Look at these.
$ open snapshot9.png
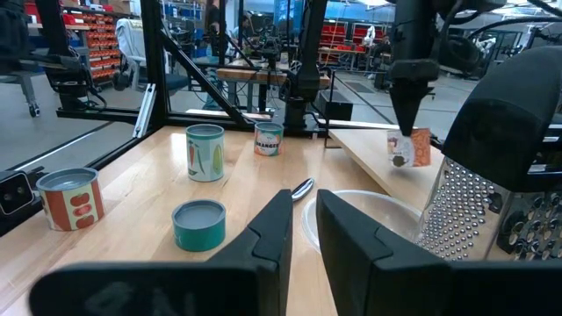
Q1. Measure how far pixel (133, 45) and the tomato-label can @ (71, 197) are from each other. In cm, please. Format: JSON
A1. {"value_cm": 287.3}

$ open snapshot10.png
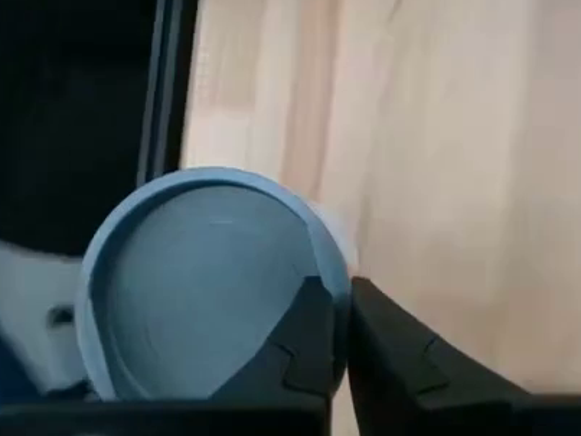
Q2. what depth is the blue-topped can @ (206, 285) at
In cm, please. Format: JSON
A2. {"value_cm": 11.2}

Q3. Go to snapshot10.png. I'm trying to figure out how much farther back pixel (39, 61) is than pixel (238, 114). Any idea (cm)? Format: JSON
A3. {"value_cm": 17.7}

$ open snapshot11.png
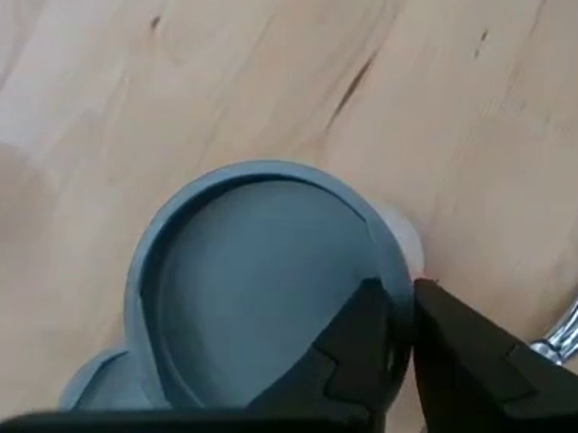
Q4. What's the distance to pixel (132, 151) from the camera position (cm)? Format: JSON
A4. {"value_cm": 21.3}

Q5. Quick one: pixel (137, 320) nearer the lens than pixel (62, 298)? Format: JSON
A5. {"value": true}

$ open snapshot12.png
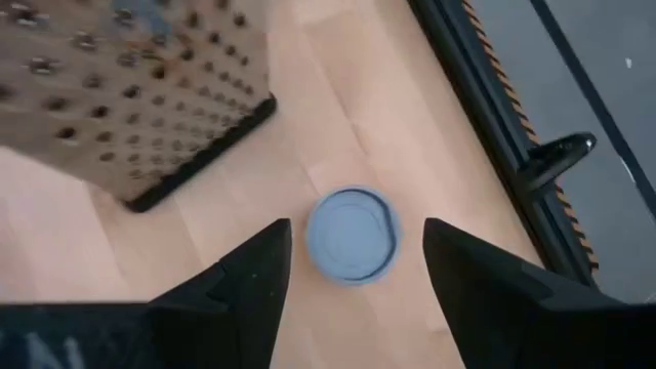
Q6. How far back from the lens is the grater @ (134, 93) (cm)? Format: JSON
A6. {"value_cm": 13.5}

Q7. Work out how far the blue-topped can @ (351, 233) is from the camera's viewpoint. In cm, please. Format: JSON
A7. {"value_cm": 22.9}

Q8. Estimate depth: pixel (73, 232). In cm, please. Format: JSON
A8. {"value_cm": 21.3}

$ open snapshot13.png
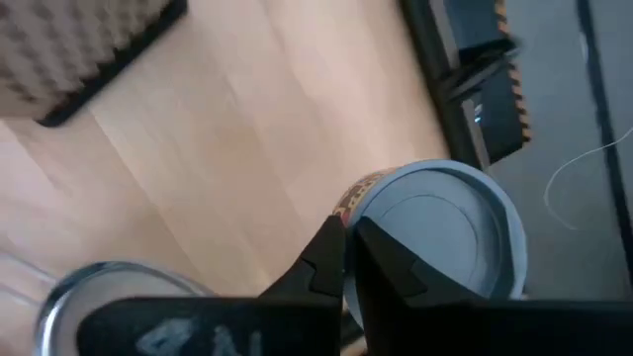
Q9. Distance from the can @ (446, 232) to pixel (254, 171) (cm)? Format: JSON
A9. {"value_cm": 17.2}

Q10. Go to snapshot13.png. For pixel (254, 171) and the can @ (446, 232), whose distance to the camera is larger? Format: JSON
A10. {"value": "pixel (254, 171)"}

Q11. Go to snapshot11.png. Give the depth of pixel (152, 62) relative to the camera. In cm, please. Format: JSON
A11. {"value_cm": 21.5}

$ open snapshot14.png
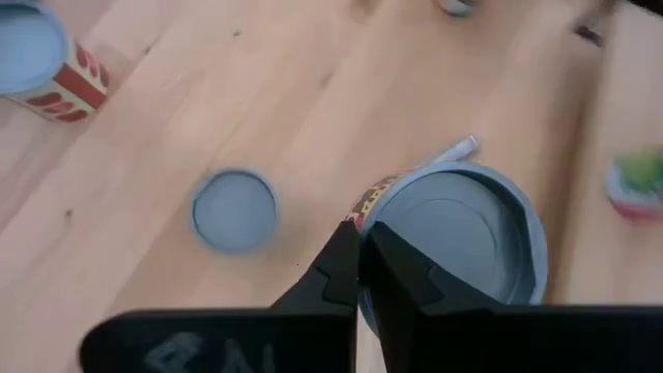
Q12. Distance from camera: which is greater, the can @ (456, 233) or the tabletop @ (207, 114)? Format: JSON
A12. {"value": "tabletop"}

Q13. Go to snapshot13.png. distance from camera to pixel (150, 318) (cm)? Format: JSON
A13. {"value_cm": 3.3}

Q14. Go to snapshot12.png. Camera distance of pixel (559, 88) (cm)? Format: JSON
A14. {"value_cm": 83.5}

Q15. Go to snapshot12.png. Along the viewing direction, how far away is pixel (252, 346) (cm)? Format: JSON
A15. {"value_cm": 7.0}

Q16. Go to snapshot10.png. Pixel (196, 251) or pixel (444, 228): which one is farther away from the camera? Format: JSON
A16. {"value": "pixel (444, 228)"}

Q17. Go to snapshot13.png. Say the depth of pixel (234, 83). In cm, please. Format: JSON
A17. {"value_cm": 23.9}

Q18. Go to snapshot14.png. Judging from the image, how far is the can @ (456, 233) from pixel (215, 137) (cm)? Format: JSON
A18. {"value_cm": 22.3}

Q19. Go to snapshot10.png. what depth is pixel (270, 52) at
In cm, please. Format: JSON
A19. {"value_cm": 27.7}

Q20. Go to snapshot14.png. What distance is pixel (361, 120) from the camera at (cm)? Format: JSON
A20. {"value_cm": 30.6}

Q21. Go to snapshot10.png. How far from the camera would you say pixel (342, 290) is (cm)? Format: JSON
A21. {"value_cm": 9.6}

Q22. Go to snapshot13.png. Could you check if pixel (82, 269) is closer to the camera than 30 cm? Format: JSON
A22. {"value": true}

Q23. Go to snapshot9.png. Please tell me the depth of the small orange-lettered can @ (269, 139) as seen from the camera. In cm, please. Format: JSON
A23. {"value_cm": 60.4}

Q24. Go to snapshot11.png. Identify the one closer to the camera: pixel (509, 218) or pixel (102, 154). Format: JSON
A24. {"value": "pixel (509, 218)"}

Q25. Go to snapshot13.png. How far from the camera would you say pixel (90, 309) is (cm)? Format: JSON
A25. {"value_cm": 23.5}

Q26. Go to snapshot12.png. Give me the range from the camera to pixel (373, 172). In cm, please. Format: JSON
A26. {"value_cm": 26.0}

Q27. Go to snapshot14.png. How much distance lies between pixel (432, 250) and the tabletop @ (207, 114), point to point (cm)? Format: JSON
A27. {"value_cm": 23.2}

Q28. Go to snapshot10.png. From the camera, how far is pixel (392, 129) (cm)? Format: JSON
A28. {"value_cm": 24.6}

